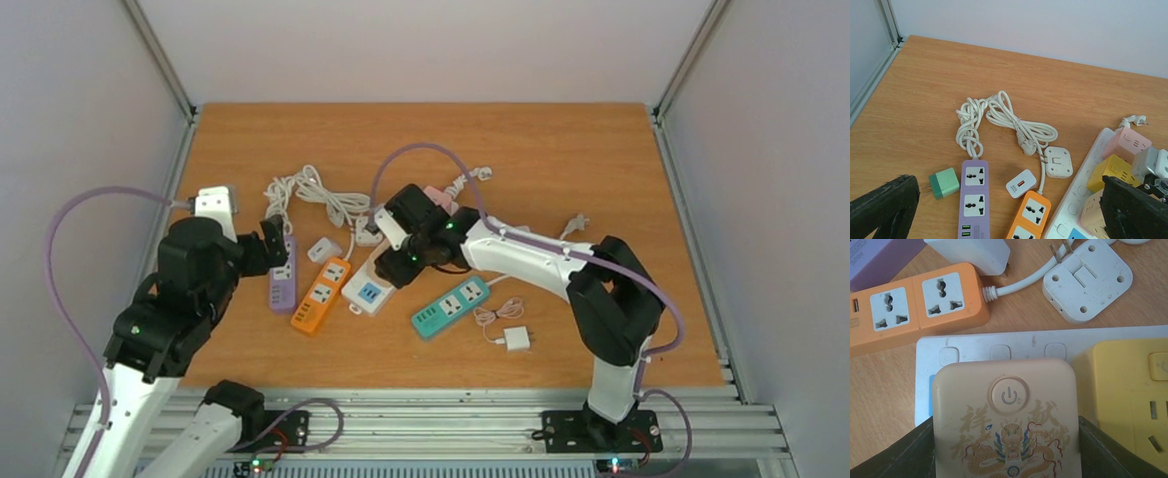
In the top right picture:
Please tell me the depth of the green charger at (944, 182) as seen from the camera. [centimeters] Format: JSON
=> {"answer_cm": 33.7}
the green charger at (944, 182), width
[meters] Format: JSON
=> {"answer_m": 0.043}
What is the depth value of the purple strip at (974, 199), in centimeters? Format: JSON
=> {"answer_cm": 32.5}
